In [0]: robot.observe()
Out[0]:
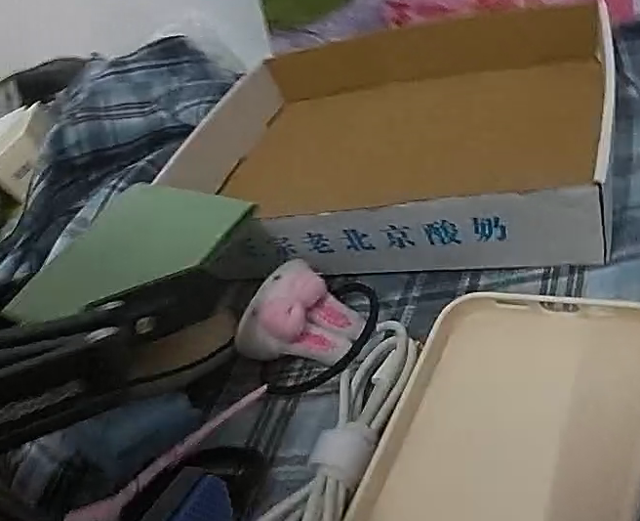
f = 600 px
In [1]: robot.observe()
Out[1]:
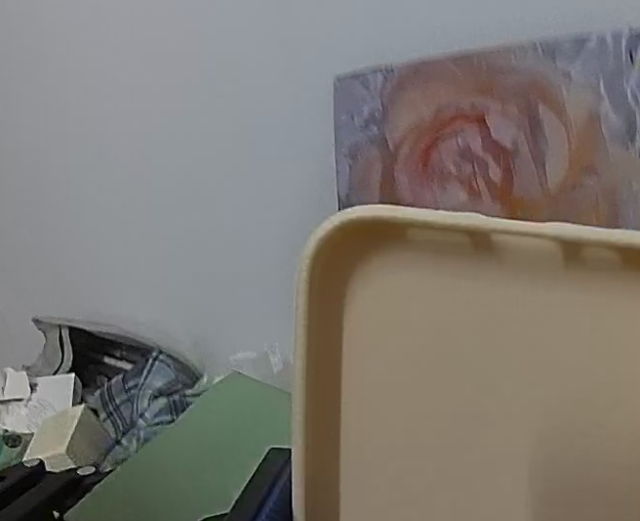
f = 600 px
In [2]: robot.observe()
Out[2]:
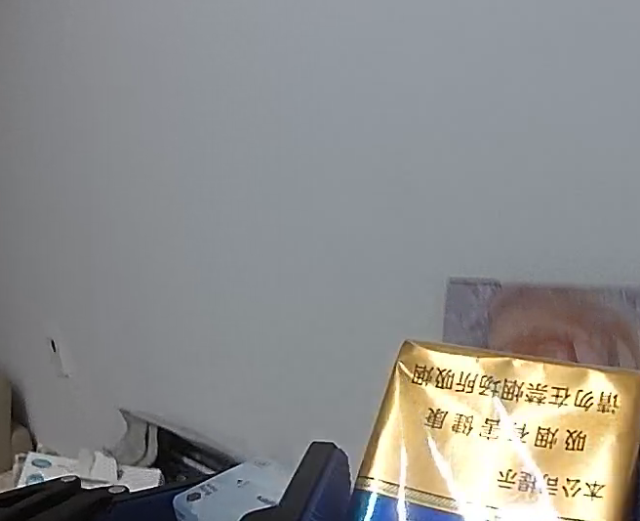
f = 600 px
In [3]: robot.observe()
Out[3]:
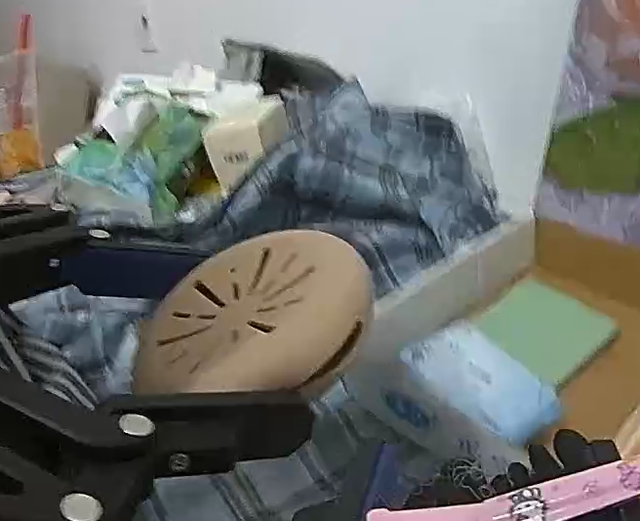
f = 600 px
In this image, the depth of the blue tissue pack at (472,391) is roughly twenty-six centimetres.
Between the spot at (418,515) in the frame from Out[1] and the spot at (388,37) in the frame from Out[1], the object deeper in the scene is the spot at (388,37) in the frame from Out[1].
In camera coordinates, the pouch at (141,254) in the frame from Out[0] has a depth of twenty-three centimetres.
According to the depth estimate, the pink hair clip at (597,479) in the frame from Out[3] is nine centimetres from the camera.
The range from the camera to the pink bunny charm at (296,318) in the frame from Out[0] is twenty-three centimetres.
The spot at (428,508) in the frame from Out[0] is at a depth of fourteen centimetres.
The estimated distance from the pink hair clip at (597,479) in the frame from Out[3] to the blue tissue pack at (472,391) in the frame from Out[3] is seventeen centimetres.
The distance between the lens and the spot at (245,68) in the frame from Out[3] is sixty-eight centimetres.
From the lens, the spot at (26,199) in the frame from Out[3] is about fifty-seven centimetres away.
